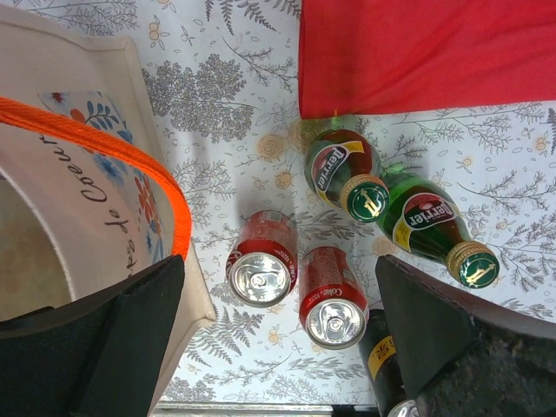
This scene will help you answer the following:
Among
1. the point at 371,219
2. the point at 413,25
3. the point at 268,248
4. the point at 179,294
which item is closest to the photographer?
the point at 179,294

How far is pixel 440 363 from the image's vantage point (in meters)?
0.088

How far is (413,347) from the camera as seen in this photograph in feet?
0.348

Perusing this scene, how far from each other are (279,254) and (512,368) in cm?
23.7

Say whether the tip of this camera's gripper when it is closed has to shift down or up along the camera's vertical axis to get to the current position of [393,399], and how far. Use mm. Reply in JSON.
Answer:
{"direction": "down", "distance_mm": 146}

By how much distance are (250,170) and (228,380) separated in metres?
0.295

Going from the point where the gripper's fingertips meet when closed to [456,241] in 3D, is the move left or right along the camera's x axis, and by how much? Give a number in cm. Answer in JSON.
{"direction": "right", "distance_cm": 12.2}

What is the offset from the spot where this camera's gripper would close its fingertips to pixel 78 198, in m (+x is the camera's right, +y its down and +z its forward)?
(-0.115, -0.027, 0.044)

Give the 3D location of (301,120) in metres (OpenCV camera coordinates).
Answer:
(0.022, -0.099, 0.367)

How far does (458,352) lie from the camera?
79 millimetres

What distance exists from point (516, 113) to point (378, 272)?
32.3 cm

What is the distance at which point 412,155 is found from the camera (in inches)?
14.70

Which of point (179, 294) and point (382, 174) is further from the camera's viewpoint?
point (382, 174)

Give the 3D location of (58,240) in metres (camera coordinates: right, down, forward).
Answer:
(-0.113, 0.014, 0.170)

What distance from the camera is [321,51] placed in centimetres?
33.6

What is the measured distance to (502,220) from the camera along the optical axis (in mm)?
390

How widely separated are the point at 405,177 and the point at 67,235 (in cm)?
28.3

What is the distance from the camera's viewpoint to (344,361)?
17.80 inches

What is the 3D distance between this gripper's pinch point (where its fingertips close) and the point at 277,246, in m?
0.149

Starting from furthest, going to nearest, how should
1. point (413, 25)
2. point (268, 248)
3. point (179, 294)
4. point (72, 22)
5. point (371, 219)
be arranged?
point (72, 22) > point (413, 25) > point (268, 248) > point (371, 219) > point (179, 294)

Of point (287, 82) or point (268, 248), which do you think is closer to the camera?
point (268, 248)

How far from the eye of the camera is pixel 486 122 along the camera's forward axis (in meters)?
0.360

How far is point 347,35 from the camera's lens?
32.7 cm

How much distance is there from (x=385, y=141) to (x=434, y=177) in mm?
71

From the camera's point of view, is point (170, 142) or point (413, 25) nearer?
point (413, 25)

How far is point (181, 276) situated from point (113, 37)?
1.043 feet

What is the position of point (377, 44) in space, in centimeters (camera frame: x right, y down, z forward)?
(9.4, -16.4, 32.9)
